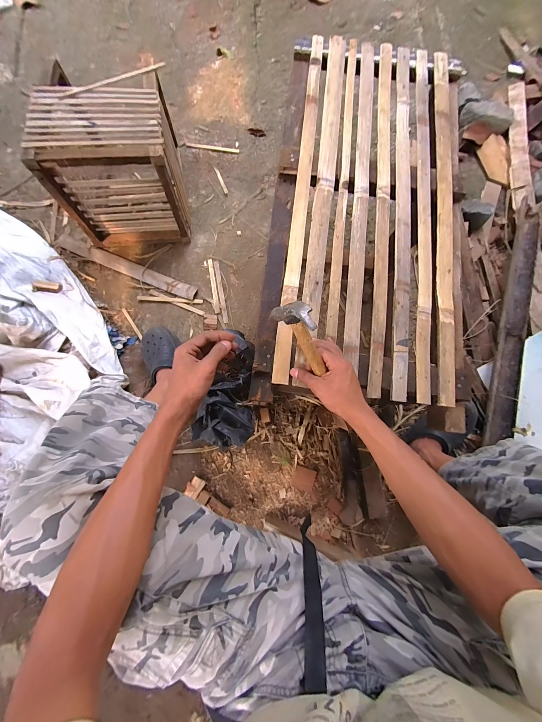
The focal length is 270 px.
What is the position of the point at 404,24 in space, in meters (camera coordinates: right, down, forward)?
(0.571, -1.446, 1.144)

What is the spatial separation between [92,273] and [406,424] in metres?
1.089

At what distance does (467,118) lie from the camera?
99.7 cm

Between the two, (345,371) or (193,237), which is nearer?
(345,371)

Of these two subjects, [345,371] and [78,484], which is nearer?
[78,484]

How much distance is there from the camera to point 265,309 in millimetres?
509

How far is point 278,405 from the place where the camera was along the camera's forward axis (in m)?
0.808

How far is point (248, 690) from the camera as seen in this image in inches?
12.90

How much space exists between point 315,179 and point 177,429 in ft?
1.801

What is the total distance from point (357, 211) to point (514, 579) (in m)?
0.593

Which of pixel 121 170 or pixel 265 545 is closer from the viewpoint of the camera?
pixel 265 545

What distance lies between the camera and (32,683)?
21.3 centimetres

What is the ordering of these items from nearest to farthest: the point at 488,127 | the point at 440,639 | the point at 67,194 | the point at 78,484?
1. the point at 78,484
2. the point at 440,639
3. the point at 67,194
4. the point at 488,127

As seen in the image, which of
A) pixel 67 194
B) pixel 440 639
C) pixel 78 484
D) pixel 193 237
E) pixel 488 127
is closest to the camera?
pixel 78 484

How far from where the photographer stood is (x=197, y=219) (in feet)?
3.003

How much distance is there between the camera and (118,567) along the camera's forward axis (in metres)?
0.265

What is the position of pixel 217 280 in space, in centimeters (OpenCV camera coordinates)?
(-17.6, -26.2, 86.9)

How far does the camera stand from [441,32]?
1.136 meters

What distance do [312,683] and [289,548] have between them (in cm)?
14.9

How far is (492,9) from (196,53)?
4.101 feet

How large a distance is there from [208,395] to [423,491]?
51.5 centimetres

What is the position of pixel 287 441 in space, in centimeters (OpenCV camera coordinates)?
(5.0, 24.1, 79.8)

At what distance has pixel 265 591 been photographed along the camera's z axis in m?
0.370
